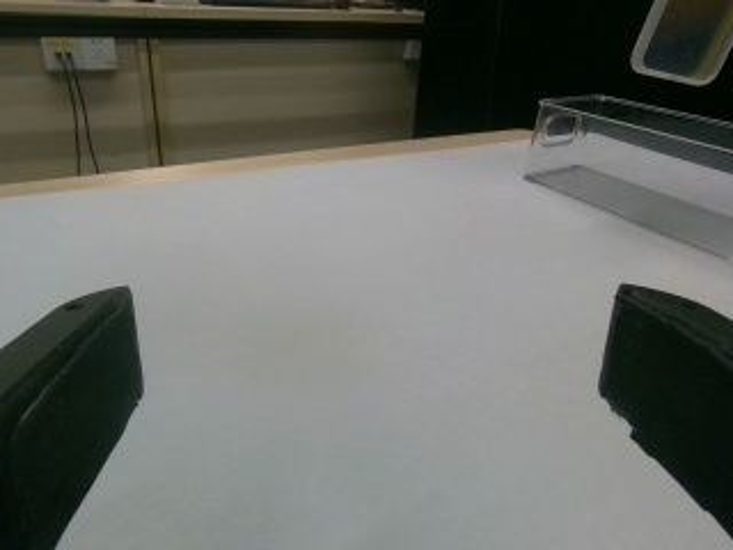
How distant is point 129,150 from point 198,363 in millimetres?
1385

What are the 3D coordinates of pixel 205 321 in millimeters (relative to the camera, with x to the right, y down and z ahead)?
(-85, 25, 256)

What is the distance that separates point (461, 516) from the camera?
17.9 centimetres

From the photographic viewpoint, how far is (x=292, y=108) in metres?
1.662

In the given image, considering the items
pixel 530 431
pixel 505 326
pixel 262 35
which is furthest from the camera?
pixel 262 35

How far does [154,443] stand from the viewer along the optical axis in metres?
0.188

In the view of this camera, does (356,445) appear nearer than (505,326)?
Yes

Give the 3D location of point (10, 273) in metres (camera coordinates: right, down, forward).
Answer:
(-0.208, -0.001, 0.271)

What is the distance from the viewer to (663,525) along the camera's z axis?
186 millimetres

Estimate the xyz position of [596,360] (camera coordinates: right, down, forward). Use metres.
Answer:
(0.116, 0.044, 0.264)

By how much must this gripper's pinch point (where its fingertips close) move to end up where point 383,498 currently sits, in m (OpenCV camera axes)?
(0.007, 0.073, 0.067)

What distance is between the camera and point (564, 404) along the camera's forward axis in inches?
9.19

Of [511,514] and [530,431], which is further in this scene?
[530,431]

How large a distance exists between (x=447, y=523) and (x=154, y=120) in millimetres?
1497

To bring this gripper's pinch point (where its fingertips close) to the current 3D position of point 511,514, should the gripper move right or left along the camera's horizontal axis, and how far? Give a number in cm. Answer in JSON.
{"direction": "right", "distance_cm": 5.2}

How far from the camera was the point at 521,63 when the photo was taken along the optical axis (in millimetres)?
1304

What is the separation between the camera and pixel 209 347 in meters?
0.240

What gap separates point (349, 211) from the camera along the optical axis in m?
0.391

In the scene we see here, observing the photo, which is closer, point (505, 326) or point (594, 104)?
point (505, 326)

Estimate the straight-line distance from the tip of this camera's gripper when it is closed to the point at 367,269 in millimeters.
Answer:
206

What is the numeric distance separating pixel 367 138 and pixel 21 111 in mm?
1151

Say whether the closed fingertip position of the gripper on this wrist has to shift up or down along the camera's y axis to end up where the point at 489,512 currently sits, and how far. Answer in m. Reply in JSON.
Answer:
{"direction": "down", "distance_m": 0.077}

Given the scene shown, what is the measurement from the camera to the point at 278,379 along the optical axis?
8.90 inches

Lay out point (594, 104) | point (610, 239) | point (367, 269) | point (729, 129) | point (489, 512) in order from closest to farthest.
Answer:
1. point (489, 512)
2. point (367, 269)
3. point (610, 239)
4. point (729, 129)
5. point (594, 104)

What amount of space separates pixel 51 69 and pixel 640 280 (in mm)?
1382

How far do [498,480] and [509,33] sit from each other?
1351mm

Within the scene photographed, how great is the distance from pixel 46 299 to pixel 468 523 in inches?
9.27
